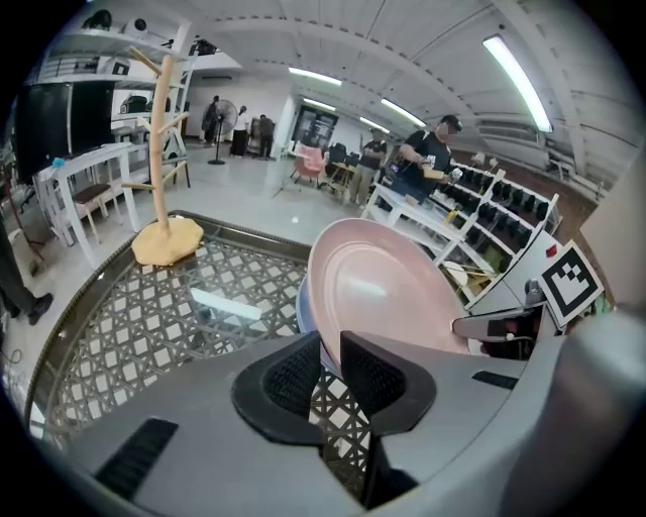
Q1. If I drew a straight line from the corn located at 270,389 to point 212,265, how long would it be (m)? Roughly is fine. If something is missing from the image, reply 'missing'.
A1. missing

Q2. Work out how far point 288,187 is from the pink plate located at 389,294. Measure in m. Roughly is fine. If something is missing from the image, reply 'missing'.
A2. A straight line from point 288,187 to the pink plate located at 389,294 would be 3.04m long.

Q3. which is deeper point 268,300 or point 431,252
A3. Measured from the camera, the farther of point 268,300 and point 431,252 is point 431,252.

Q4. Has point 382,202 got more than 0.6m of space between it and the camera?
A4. yep

